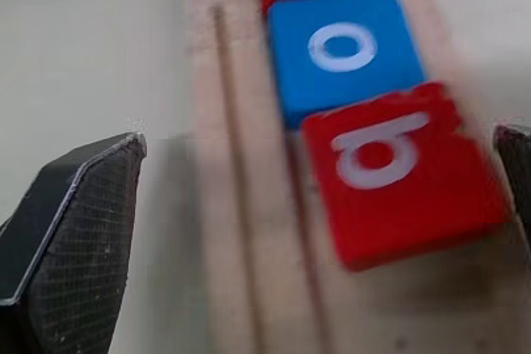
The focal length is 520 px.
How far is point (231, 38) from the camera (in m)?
0.123
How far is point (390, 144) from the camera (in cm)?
9.9
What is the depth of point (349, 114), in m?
0.103
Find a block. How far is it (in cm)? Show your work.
Location: (344, 51)
Edge pixels: (275, 69), (406, 23)
Apparent size = √((406 - 275)² + (69 - 23)²) = 139 px
Physical size ≈ 3.1 cm
Depth = focal length · physical size / apparent size = 520 · 3.1 / 139 = 11.6 cm
